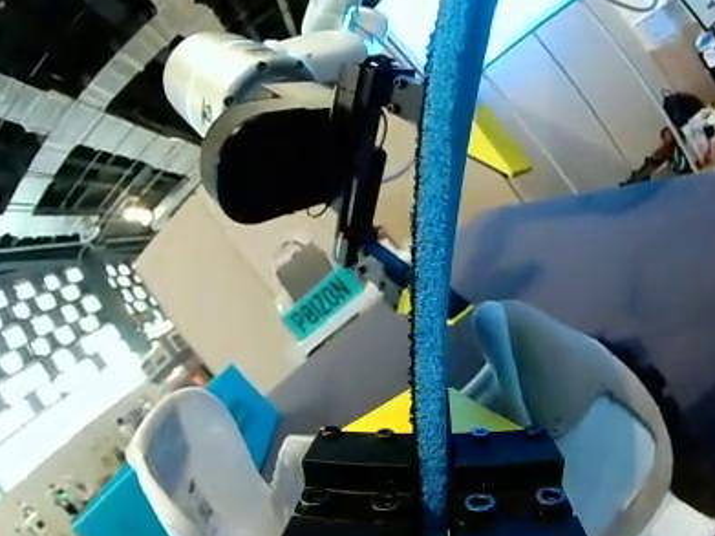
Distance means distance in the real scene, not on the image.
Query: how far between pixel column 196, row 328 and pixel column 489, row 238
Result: about 2398 mm
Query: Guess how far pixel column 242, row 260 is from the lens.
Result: about 2454 mm
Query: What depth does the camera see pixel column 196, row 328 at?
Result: about 2571 mm
